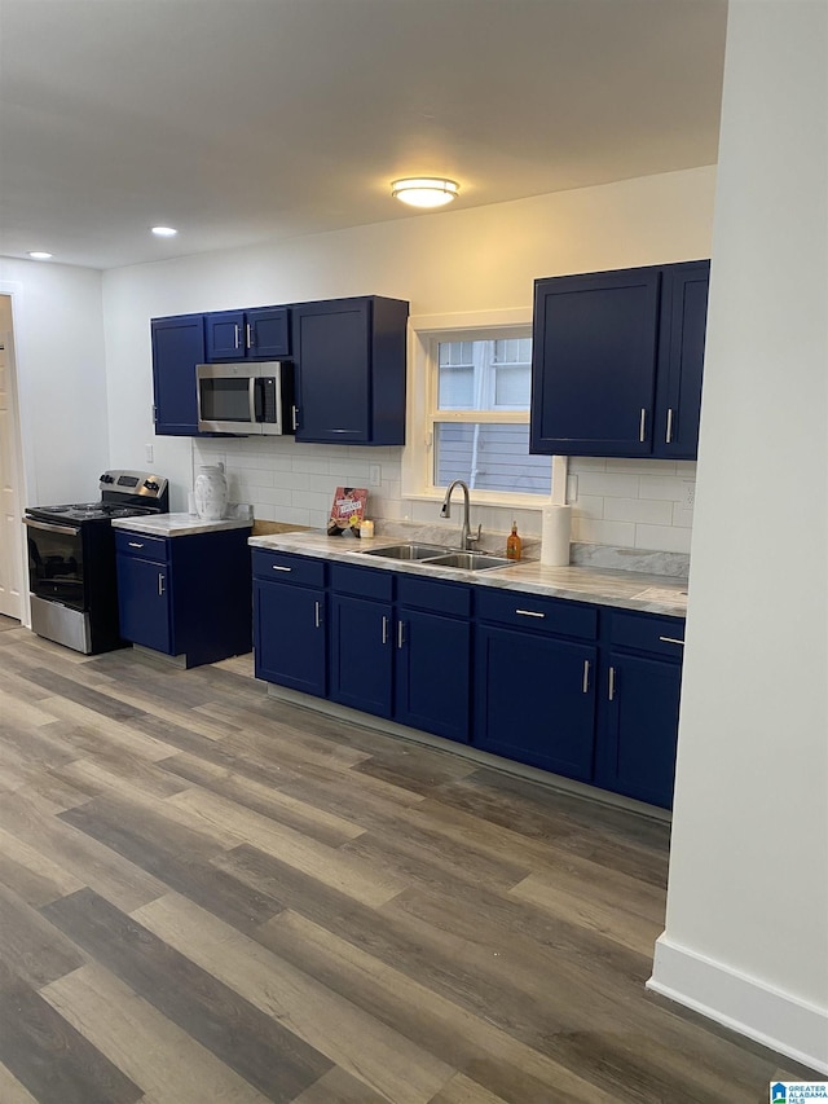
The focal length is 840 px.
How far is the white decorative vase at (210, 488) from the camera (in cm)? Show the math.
Edge pixels: (211, 465), (210, 521)
Physical size ≈ 36.5 cm
Size in the image = √((211 − 210)² + (521 − 465)²) = 56 px
Distance = focal length × physical size / size in the image = 840 × 36.5 / 56 = 547.5 cm
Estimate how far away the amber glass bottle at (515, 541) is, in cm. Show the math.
Edge pixels: (515, 522), (513, 560)
Physical size ≈ 18.7 cm
Size in the image = √((515 − 513)² + (560 − 522)²) = 38 px
Distance = focal length × physical size / size in the image = 840 × 18.7 / 38 = 413.4 cm
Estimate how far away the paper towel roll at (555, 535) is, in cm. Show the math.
Edge pixels: (557, 504), (555, 567)
Physical size ≈ 28.5 cm
Size in the image = √((557 − 555)² + (567 − 504)²) = 63 px
Distance = focal length × physical size / size in the image = 840 × 28.5 / 63 = 380.0 cm
